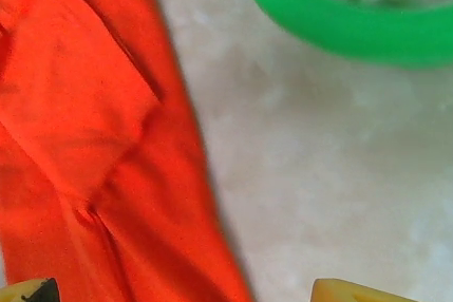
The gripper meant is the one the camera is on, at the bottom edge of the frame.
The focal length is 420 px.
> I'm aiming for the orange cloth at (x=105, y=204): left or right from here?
left
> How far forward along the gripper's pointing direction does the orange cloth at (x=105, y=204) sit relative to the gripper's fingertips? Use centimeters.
14.2
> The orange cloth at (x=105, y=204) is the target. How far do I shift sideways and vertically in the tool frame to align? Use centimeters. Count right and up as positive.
[-4.6, -7.0]
